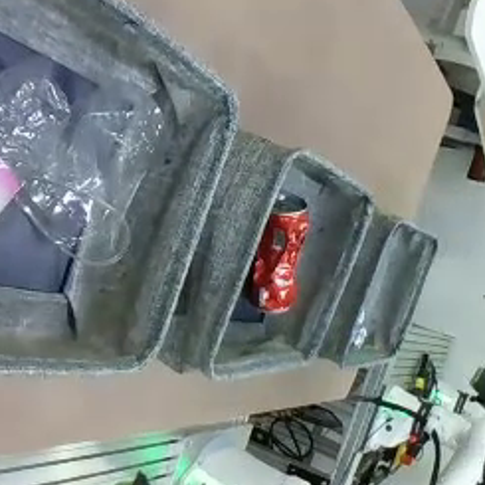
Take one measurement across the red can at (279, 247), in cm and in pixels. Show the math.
Actual span ≈ 12.9 cm
Endpoints: (267, 311), (290, 195)
Span in the image = sqrt((290 - 267)^2 + (311 - 195)^2) = 118 px
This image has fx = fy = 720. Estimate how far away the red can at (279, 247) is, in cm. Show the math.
Distance from the camera = focal length * actual span / span in the image = 720 * 12.9 / 118 = 78.7 cm
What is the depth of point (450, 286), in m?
3.875
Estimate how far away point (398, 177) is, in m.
1.148
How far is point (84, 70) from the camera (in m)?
0.459
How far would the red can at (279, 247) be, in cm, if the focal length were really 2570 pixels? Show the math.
Distance from the camera = focal length * actual span / span in the image = 2570 * 12.9 / 118 = 281.0 cm
